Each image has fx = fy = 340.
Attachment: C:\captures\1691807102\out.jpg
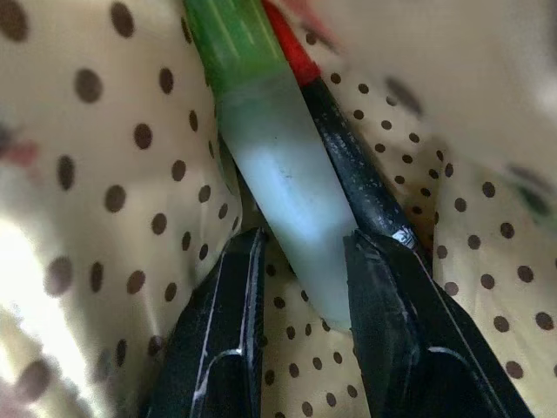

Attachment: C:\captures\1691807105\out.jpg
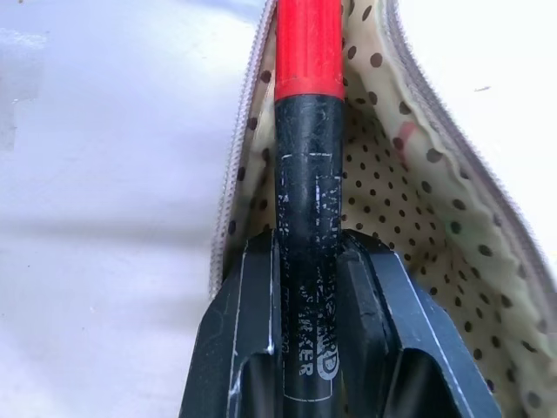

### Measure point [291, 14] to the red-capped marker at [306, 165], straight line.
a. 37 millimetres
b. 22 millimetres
a

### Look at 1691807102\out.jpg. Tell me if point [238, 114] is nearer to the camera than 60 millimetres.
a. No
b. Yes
a

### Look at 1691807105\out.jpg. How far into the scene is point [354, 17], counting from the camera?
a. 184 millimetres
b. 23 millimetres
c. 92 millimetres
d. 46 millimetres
c

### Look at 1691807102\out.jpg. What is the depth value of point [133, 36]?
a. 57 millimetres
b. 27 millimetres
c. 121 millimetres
a

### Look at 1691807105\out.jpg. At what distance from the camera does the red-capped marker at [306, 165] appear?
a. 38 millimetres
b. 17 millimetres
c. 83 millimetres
c

